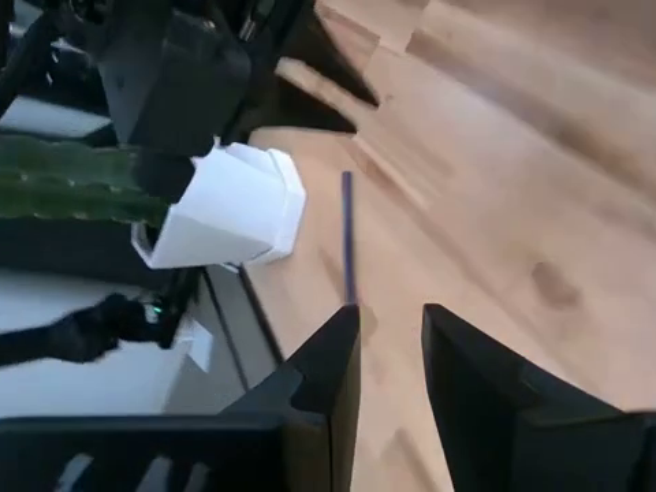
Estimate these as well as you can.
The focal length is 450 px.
- How distant is the pencil located at (350, 239) from the gripper fingertips?
- 29.6 cm
